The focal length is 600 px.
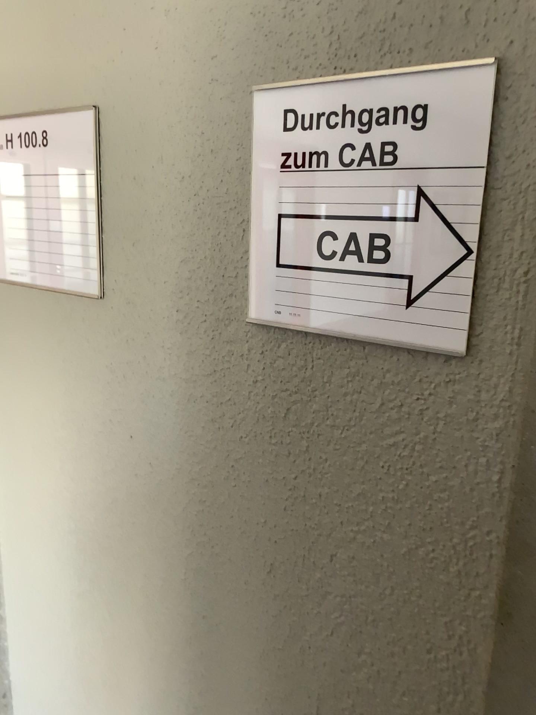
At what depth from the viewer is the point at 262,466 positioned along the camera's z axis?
610 mm

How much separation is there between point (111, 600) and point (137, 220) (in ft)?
1.64

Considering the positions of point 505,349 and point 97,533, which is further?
point 97,533

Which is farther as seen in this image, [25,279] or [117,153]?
[25,279]

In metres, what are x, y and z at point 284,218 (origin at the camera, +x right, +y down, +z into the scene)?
(0.02, -0.12, 0.54)

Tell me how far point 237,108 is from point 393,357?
274mm

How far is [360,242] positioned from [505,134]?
0.14 m

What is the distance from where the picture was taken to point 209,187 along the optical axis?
0.60 meters

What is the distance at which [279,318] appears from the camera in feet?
1.85

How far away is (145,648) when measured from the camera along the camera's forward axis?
0.77 metres

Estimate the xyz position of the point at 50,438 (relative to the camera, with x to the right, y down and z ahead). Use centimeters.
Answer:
(-30, 12, 82)

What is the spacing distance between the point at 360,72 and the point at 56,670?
3.02 feet

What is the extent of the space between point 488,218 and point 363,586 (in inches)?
13.7

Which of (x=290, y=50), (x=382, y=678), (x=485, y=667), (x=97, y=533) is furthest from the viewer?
(x=97, y=533)

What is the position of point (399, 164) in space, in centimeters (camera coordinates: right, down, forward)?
(10, -15, 47)

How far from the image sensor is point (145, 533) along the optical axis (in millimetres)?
733

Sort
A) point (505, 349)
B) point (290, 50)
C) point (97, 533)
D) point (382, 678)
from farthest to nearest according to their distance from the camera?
1. point (97, 533)
2. point (382, 678)
3. point (290, 50)
4. point (505, 349)

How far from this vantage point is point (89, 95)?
673mm

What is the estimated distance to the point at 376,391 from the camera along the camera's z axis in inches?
20.5

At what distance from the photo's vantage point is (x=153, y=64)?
24.0 inches

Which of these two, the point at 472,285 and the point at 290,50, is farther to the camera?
the point at 290,50

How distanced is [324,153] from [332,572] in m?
0.39

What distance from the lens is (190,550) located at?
691 millimetres
